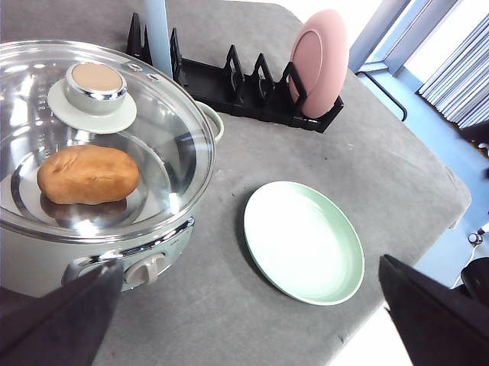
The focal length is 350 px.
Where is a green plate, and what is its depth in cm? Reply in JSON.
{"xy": [303, 240], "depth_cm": 54.3}
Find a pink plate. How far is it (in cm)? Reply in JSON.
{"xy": [317, 61], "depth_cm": 63.9}
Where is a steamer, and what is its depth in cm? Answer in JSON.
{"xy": [99, 152], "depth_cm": 35.8}
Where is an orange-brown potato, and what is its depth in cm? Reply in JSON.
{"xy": [88, 174], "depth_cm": 34.2}
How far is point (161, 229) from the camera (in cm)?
29.6
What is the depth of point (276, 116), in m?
0.696
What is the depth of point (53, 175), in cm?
33.4
